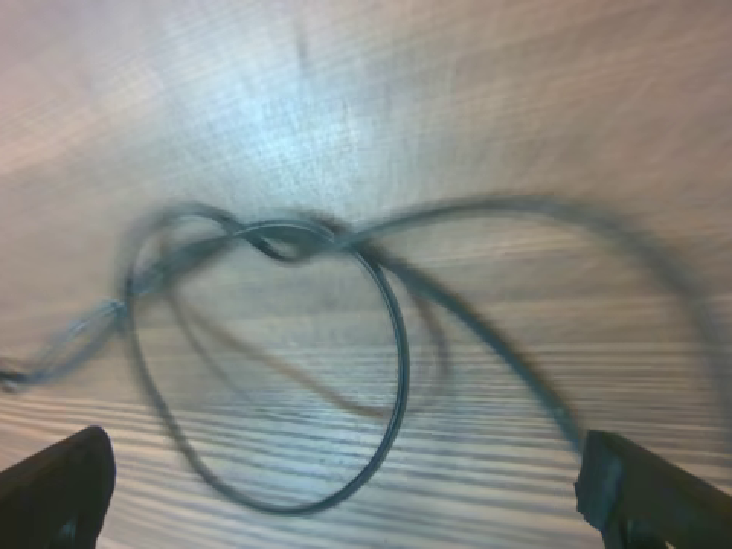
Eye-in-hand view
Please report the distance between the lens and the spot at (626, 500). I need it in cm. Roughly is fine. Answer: approx. 8 cm
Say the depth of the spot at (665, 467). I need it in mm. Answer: approx. 77 mm
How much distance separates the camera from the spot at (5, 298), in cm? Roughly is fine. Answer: approx. 26 cm
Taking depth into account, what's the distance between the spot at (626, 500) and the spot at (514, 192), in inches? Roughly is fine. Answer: approx. 3 in
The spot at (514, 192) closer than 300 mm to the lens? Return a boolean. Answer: true
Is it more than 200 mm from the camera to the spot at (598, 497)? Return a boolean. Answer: false
